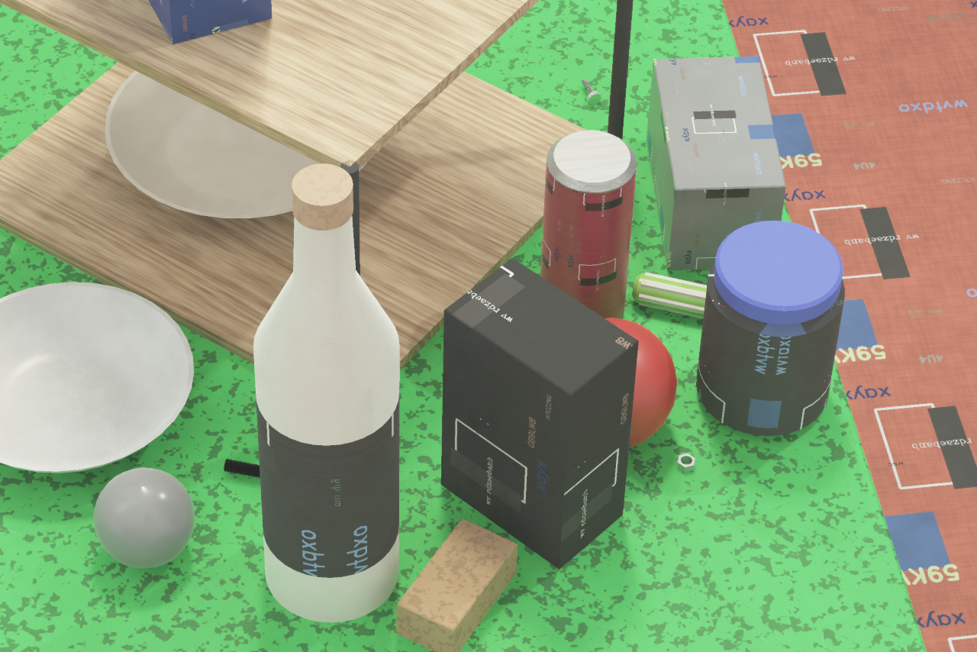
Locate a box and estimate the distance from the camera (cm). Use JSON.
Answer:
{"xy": [536, 411], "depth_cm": 153.6}

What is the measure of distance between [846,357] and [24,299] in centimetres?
131.3

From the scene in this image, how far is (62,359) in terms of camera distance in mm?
1709

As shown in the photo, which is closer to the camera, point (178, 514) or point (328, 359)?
point (328, 359)

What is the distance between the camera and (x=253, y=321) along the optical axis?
1729 mm

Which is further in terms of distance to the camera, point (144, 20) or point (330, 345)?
point (144, 20)

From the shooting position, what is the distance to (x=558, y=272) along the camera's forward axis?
5.560ft

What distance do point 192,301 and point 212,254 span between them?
1.67 inches

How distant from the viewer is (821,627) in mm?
1587

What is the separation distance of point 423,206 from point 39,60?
297mm

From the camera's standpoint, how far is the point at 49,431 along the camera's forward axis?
166.9 cm

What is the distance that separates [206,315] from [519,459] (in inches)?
10.16

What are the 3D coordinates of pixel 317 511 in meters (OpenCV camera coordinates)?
(-0.091, 0.099, 1.512)

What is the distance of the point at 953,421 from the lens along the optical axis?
2.800 metres

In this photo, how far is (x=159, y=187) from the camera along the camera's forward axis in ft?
5.859

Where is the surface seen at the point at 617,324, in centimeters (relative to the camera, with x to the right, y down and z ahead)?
(7.5, -0.1, 164.9)

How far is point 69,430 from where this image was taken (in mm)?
1670

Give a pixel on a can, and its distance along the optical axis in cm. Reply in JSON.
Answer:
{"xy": [589, 219], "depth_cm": 165.5}

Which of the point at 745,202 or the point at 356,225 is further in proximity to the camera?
the point at 745,202
